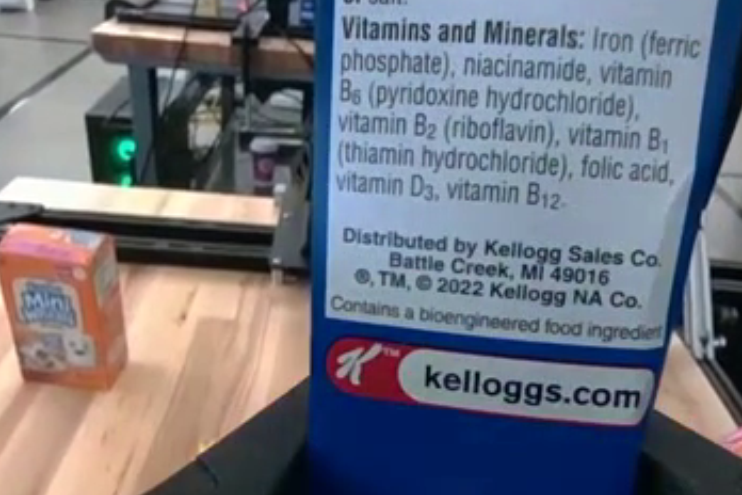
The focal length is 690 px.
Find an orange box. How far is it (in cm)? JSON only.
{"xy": [56, 261], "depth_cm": 49.2}
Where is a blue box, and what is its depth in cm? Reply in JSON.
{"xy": [529, 18], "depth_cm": 6.5}
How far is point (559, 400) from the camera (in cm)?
7.4
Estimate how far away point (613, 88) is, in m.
0.07
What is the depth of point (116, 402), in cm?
54.5
